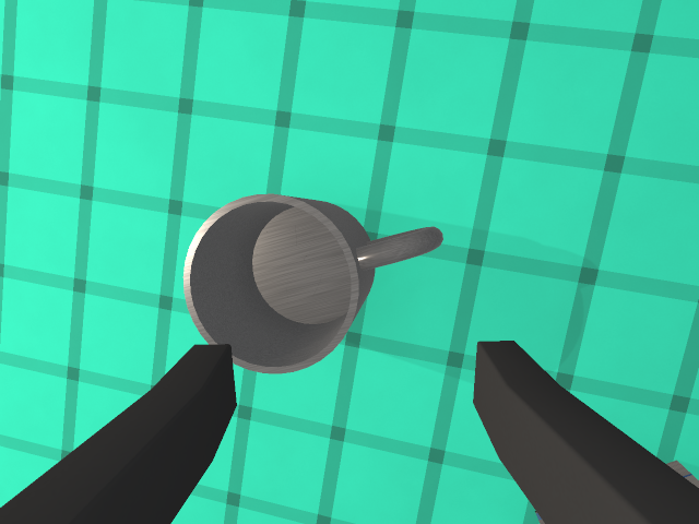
sensor-to-mug at (286, 277) distance (cm): 24.8
the spot at pixel (596, 79) camera distance (cm): 21.8
distance from camera to the spot at pixel (271, 180) (cm): 24.8
larger camera distance the spot at pixel (378, 449) or the spot at pixel (618, 21): spot at pixel (378, 449)
estimated depth of the spot at pixel (106, 141) (cm): 26.0
the spot at pixel (227, 7) distance to camera (cm): 24.1
lens-to-spot at pixel (270, 263) distance (cm): 24.9
the spot at pixel (227, 7) to the spot at pixel (618, 21) straight line (cm): 20.3
